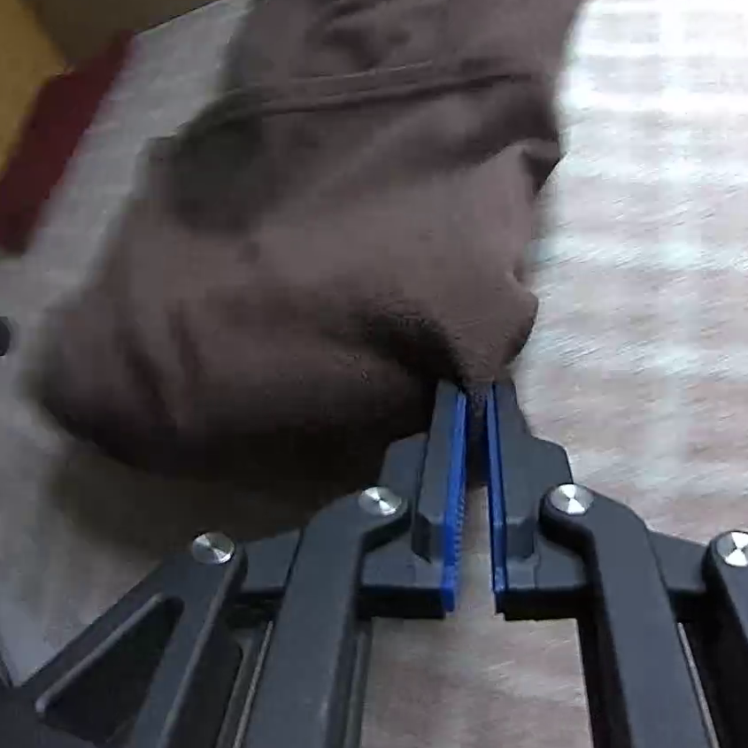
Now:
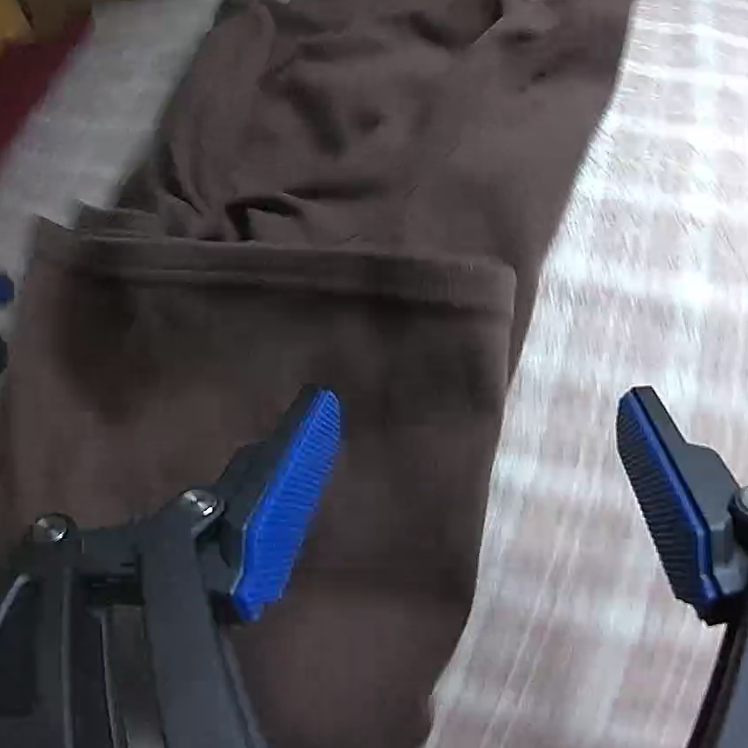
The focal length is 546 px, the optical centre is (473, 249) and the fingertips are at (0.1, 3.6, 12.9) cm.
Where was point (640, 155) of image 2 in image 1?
[617, 25]
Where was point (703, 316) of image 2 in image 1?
[689, 118]
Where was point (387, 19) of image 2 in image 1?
out of view
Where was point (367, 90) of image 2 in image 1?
[393, 20]
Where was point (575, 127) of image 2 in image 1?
[563, 7]
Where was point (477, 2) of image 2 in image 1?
out of view
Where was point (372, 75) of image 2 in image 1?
[394, 10]
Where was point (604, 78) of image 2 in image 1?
out of view
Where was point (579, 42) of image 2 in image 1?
out of view
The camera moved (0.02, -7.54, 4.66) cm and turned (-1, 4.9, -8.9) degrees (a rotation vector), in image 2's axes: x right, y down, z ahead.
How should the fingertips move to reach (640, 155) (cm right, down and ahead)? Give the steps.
Same point in image 1: (617, 25)
Lens distortion: too large to triangulate
Estimated depth ≈ 23.6 cm
Right of the camera ≈ 7.6 cm
Down from the camera ≈ -4.3 cm
From the fingertips = (right, down, depth) - fingertips = (7.6, -4.3, 23.6) - (0.1, 3.6, 12.9) = (7.5, -7.9, 10.7) cm
Between the fingers? no
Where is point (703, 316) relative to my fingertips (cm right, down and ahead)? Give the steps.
Same point in image 1: (689, 118)
Lens distortion: too large to triangulate
Estimated depth ≈ 19.1 cm
Right of the camera ≈ 8.6 cm
Down from the camera ≈ 2.5 cm
From the fingertips = (right, down, depth) - fingertips = (8.6, 2.5, 19.1) - (0.1, 3.6, 12.9) = (8.5, -1.1, 6.2) cm
Between the fingers? no
